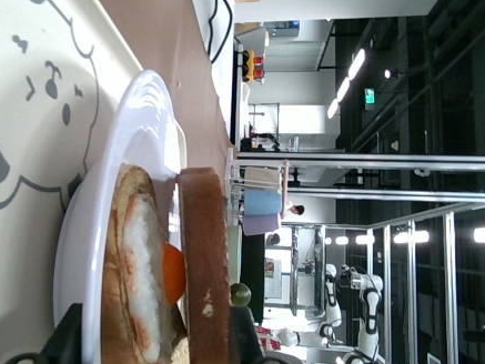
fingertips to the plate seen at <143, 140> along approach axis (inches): 3.0
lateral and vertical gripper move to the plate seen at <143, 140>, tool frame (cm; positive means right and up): [-1.2, 7.7]
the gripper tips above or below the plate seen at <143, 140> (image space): below
